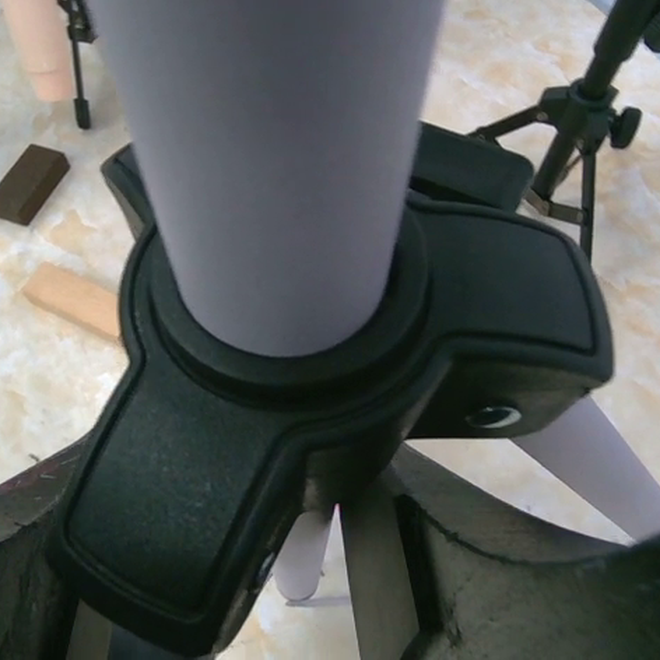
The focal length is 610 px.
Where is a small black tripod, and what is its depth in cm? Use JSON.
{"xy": [655, 24], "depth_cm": 26.3}
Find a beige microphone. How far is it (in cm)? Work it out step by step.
Location: (32, 38)
Edges: (16, 49), (64, 33)
Size in pixels = sqrt((64 - 16)^2 + (49 - 33)^2) = 51 px
True size: about 3.1 cm
Depth = focal length * true size / size in pixels = 610 * 3.1 / 51 = 37.1 cm
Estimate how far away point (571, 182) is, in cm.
40.3
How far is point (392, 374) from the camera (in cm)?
7.2
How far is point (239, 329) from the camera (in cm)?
6.7
